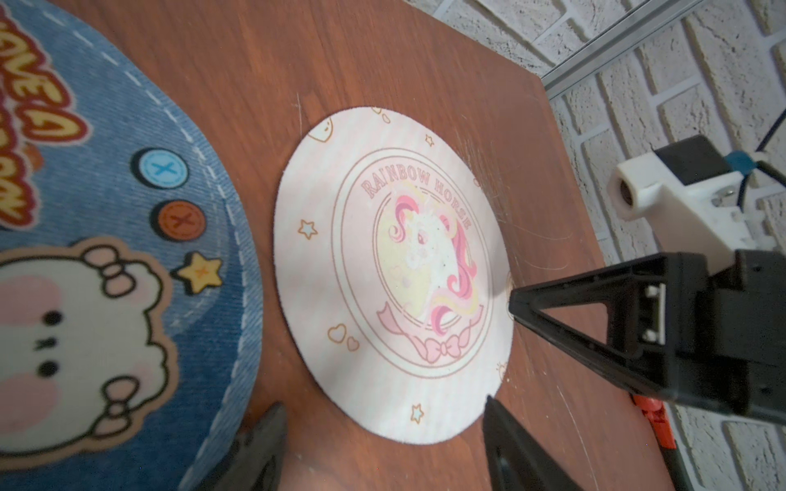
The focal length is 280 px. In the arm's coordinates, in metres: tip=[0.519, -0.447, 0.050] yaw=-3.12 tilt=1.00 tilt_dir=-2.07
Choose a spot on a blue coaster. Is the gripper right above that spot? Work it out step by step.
Blue coaster: at (127, 213)
Where the gripper would land: (346, 398)
Gap right in the picture ≈ -0.083 m
Gap up in the picture ≈ 0.055 m
Picture right, in the arm's axes = (cos(yaw), sin(yaw)) = (cos(-3.12), sin(-3.12)) = (-1.000, -0.022)
Picture up, in the arm's axes = (-sin(yaw), cos(yaw)) = (0.022, -1.000)
Move = gap right · picture right + gap up · picture up = -0.083 · (-1.000, -0.022) + 0.055 · (0.022, -1.000) = (0.084, -0.053) m
New position = tip + move = (0.519, -0.447) + (0.084, -0.053) = (0.603, -0.500) m
Length of the move = √(0.084² + (-0.053)²) = 0.099 m
Lined up (within 0.02 m)? 0.099 ≥ 0.02, so no
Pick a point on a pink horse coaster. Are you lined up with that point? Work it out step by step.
Pink horse coaster: at (373, 140)
Where the gripper would land: (346, 398)
Gap right in the picture ≈ 0.010 m
Gap up in the picture ≈ 0.128 m
Picture right, in the arm's axes = (cos(yaw), sin(yaw)) = (cos(-3.12), sin(-3.12)) = (-1.000, -0.022)
Picture up, in the arm's axes = (-sin(yaw), cos(yaw)) = (0.022, -1.000)
Move = gap right · picture right + gap up · picture up = 0.010 · (-1.000, -0.022) + 0.128 · (0.022, -1.000) = (-0.007, -0.128) m
New position = tip + move = (0.519, -0.447) + (-0.007, -0.128) = (0.512, -0.575) m
Length of the move = √((-0.007)² + (-0.128)²) = 0.128 m
Lined up (within 0.02 m)? 0.128 ≥ 0.02, so no
